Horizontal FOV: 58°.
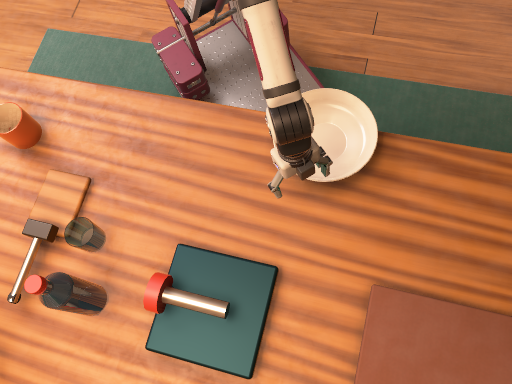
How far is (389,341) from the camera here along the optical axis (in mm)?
936

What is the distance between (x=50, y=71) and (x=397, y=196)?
2100 mm

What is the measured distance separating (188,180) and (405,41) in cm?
161.7

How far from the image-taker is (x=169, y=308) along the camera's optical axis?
1.01m

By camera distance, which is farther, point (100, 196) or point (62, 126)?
point (62, 126)

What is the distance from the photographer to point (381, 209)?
1052 millimetres

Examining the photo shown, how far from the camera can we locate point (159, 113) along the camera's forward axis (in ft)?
3.98

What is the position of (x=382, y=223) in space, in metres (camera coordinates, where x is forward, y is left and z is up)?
(1.041, -0.283, -0.070)

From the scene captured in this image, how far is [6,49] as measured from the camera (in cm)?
258.4

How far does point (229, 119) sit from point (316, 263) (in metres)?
0.42

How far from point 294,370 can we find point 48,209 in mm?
694

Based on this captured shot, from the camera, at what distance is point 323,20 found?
2.38m

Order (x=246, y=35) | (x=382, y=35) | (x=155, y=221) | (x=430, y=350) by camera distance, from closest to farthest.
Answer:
1. (x=430, y=350)
2. (x=155, y=221)
3. (x=246, y=35)
4. (x=382, y=35)

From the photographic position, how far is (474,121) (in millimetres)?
2076

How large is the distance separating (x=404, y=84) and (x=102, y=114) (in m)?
1.48

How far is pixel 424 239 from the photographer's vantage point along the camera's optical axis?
1.02 meters

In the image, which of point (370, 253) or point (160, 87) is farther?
point (160, 87)

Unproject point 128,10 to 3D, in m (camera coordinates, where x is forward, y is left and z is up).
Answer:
(2.568, 0.703, 1.001)

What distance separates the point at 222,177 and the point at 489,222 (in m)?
0.61

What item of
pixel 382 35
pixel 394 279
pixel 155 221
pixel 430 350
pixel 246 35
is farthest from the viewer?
pixel 382 35

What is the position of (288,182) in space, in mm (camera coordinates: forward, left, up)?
(1102, -77, 23)

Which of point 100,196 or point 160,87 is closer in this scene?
point 100,196

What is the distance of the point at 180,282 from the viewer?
3.373ft
